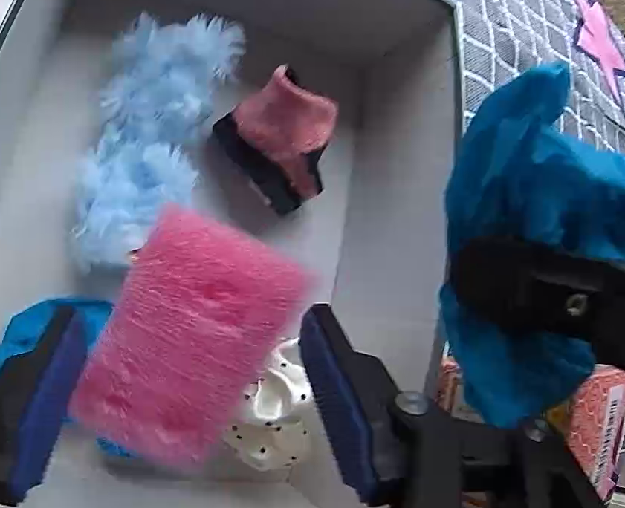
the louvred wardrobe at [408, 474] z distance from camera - not in this picture
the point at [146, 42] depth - 18.8 cm
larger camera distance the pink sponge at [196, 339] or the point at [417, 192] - the point at [417, 192]
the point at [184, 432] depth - 10.3 cm
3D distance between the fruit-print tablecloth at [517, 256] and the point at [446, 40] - not found
